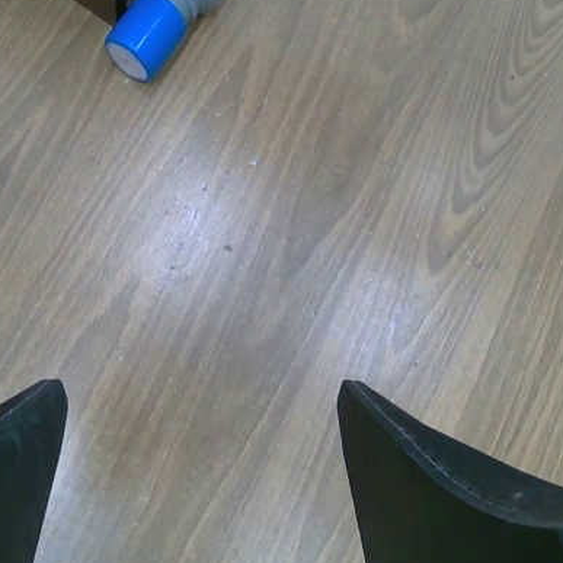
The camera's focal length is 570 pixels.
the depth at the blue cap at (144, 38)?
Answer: 26.0cm
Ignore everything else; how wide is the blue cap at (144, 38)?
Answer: 2.8cm
